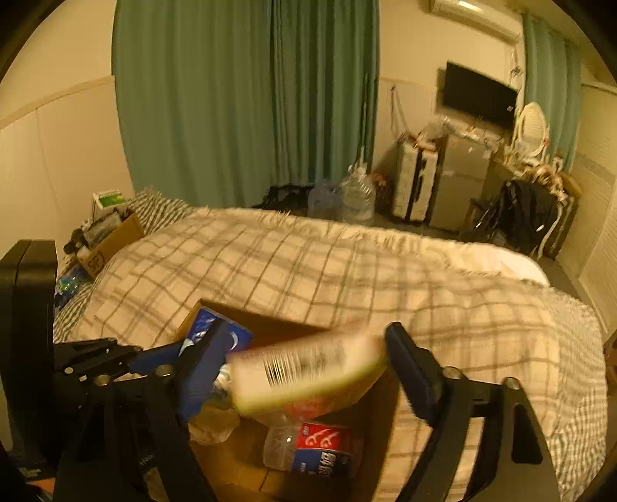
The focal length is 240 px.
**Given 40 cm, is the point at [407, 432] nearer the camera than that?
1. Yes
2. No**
1.

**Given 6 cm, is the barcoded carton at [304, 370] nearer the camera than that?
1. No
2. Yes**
1.

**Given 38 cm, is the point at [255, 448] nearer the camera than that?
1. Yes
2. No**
1.

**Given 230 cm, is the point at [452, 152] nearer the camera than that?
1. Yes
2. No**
1.

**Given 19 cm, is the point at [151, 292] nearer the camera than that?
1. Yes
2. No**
2.

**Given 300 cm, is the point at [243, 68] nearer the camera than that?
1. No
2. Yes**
2.

